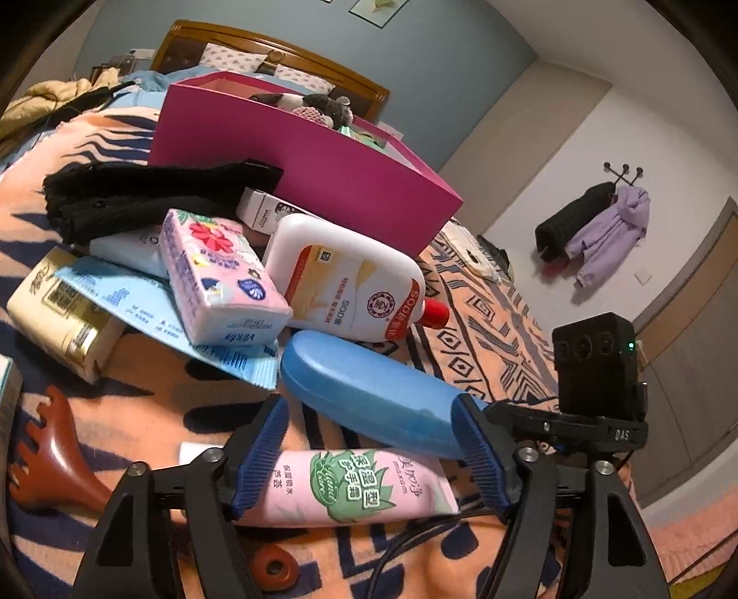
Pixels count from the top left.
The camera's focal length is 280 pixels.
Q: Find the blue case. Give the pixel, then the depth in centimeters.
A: (369,396), 13 cm
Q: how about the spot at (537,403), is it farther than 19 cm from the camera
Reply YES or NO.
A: YES
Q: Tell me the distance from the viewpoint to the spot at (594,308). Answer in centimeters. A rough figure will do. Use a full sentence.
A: From the lens, the spot at (594,308) is about 120 cm away.
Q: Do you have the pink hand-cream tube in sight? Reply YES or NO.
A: YES
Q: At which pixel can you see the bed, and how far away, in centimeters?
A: (485,323), 35 cm
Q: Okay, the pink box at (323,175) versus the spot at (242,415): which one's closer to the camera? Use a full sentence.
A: From the camera's viewpoint, the closer of the pink box at (323,175) and the spot at (242,415) is the spot at (242,415).
